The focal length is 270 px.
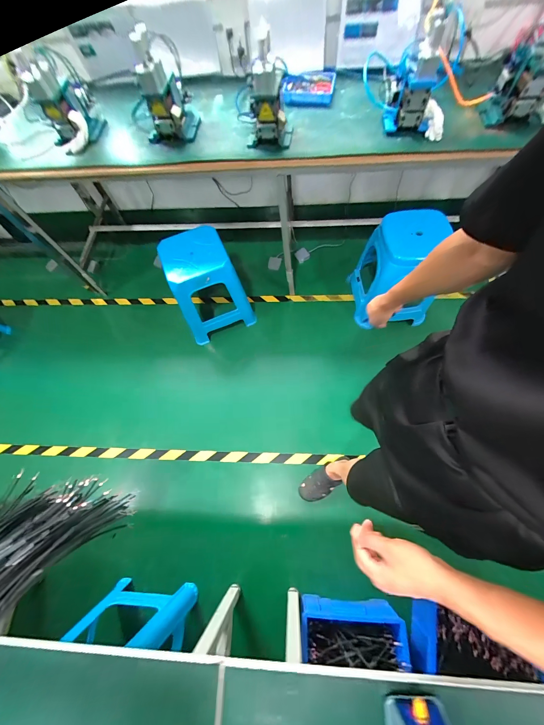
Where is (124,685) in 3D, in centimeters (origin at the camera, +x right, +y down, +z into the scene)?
(-25.1, 55.0, 45.2)

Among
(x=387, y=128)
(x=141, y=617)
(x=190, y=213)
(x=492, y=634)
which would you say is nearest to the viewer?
(x=492, y=634)

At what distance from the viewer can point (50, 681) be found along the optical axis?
0.458m

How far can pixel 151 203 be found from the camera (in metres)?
1.720

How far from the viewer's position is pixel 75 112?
95.9 centimetres

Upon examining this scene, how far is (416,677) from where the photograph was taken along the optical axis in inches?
17.50

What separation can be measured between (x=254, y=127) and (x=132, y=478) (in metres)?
1.498

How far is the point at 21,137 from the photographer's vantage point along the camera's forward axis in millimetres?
1065

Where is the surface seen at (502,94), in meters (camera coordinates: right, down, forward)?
(0.745, -0.867, 0.859)

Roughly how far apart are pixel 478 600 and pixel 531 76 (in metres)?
1.318

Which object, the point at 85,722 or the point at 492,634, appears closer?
the point at 492,634

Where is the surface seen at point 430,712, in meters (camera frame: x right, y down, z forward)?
(0.238, 0.527, 0.399)

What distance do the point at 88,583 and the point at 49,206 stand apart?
2.087 metres

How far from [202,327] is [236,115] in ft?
2.828

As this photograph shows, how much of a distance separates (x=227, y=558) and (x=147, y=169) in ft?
5.126

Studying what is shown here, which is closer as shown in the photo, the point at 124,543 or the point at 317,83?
the point at 317,83

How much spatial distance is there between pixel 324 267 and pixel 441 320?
0.724 metres

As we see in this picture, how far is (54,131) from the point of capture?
1031mm

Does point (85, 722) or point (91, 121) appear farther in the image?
point (91, 121)

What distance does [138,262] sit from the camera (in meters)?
1.675

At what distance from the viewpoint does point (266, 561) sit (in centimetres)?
111.2

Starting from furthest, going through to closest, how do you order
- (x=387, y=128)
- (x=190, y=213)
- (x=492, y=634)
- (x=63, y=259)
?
1. (x=190, y=213)
2. (x=63, y=259)
3. (x=387, y=128)
4. (x=492, y=634)

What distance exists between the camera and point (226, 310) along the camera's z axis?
1.690m
